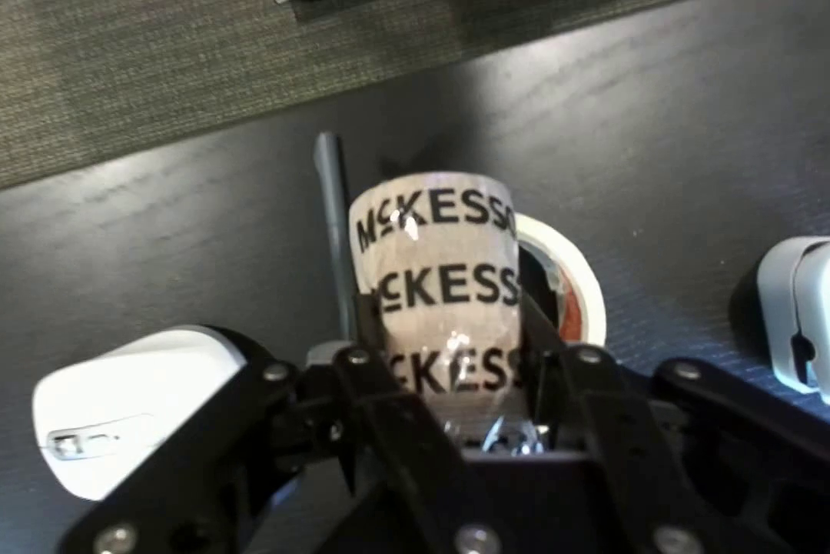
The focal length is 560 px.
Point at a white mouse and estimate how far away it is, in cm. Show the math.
Position in the image: (130, 408)
Edges: (47, 463), (189, 329)
Apparent span = sqrt((189 - 47)**2 + (463 - 329)**2) = 195 px
Physical span ~ 7.5 cm
Depth = focal length * physical span / apparent span = 560 * 7.5 / 195 = 21.5 cm
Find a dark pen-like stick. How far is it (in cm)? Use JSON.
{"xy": [333, 201], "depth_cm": 24.2}
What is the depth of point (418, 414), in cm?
9.9
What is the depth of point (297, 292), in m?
0.249
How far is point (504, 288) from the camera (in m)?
0.150
